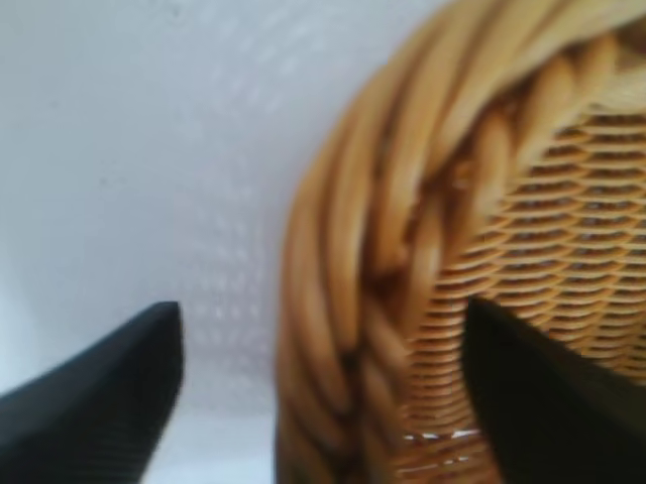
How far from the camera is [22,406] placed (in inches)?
2.89

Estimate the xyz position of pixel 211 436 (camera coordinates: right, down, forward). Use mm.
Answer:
(-41, 73, 183)

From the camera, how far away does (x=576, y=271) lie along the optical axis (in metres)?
0.173

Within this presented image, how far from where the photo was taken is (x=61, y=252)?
0.469 ft

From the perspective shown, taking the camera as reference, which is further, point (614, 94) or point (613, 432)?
point (614, 94)

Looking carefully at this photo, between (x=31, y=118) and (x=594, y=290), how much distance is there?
17.7cm

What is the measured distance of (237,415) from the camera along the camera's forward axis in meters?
0.182

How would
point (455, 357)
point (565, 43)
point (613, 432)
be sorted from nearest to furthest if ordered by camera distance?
point (613, 432) < point (565, 43) < point (455, 357)

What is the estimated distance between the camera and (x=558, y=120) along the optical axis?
0.475ft

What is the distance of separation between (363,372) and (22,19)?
0.130 meters

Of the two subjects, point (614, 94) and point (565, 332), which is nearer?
point (614, 94)

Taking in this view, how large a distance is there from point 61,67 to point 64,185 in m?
0.030

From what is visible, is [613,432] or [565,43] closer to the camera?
[613,432]

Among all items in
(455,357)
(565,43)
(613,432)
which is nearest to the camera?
(613,432)

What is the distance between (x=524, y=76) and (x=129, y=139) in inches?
4.08

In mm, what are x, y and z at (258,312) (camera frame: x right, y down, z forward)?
(-23, 27, 166)

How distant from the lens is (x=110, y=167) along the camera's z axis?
13.7cm

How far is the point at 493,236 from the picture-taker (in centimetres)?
15.8

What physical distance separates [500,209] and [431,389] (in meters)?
0.068

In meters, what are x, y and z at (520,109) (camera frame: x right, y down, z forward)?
(0.051, -0.032, 0.141)

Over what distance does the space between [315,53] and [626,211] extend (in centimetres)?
11.0

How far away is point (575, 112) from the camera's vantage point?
0.145m

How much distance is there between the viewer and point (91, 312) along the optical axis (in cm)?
15.3
